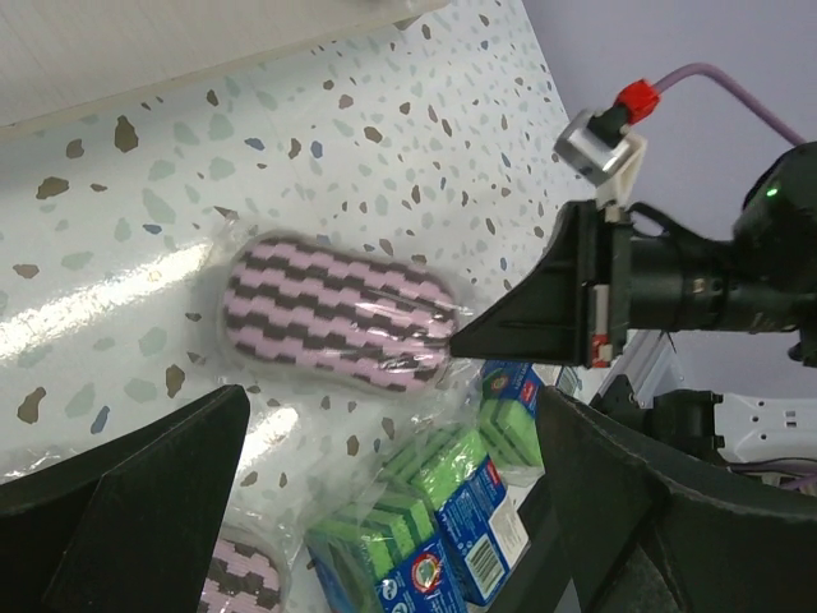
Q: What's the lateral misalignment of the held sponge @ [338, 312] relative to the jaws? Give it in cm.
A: Left: 3.9 cm
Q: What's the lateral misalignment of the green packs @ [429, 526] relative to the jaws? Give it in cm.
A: Right: 1.7 cm
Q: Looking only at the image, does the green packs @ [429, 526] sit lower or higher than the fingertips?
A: Lower
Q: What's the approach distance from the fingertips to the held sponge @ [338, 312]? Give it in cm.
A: 12.7 cm
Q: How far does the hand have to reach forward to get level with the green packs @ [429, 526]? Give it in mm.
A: 37 mm
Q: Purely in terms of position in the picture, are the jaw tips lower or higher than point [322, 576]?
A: Higher
